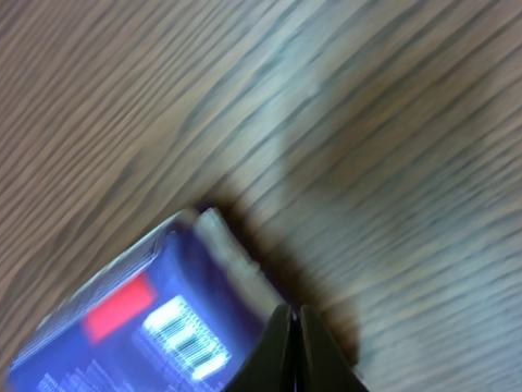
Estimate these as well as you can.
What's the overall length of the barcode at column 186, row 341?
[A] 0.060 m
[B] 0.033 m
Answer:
B
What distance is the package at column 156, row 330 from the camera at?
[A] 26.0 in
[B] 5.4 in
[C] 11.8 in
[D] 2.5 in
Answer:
B
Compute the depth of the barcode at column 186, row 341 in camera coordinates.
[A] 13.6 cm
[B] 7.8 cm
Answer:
A
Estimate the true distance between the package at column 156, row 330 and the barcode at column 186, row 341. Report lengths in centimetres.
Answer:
1.3 cm.
